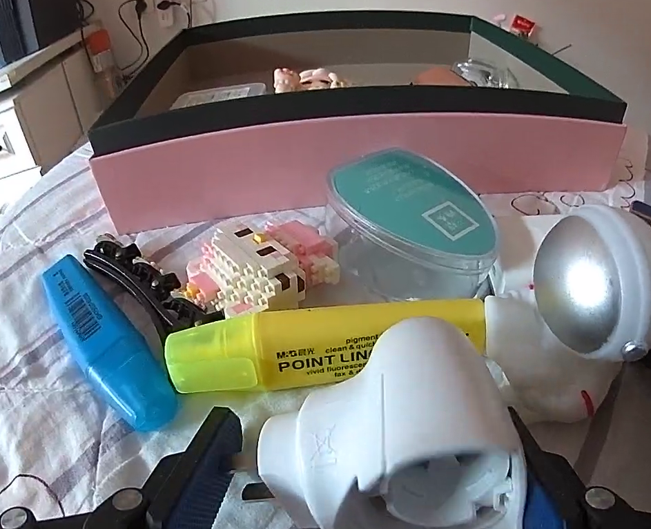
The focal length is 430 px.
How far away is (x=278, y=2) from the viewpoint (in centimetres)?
110.5

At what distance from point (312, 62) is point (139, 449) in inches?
13.67

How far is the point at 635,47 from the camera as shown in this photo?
115.8 cm

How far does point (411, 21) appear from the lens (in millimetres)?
342

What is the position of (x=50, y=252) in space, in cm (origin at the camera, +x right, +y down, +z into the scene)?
(-14.2, -0.9, 18.7)

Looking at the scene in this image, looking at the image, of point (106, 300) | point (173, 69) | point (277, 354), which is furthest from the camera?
point (173, 69)

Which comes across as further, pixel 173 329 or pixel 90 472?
pixel 173 329

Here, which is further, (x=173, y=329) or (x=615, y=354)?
(x=173, y=329)

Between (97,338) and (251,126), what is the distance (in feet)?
0.34

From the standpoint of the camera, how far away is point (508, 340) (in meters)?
0.11

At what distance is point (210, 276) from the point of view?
0.461 feet

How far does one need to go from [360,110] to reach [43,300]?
0.16 m

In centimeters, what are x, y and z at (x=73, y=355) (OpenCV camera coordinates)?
(-9.7, 3.2, 13.9)

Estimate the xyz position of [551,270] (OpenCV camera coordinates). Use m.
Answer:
(0.059, 0.001, 0.101)

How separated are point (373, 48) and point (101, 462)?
0.38m

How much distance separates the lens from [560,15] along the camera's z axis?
1118mm

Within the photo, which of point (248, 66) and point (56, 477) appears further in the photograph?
point (248, 66)

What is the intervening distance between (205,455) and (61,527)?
0.127 feet

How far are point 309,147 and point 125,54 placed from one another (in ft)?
4.26

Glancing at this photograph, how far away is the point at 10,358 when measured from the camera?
5.43 inches

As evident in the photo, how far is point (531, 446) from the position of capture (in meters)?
0.08

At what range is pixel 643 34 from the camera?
1.12 metres

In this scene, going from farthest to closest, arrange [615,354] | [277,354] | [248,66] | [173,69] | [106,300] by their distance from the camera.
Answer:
[248,66] > [173,69] > [106,300] > [277,354] > [615,354]
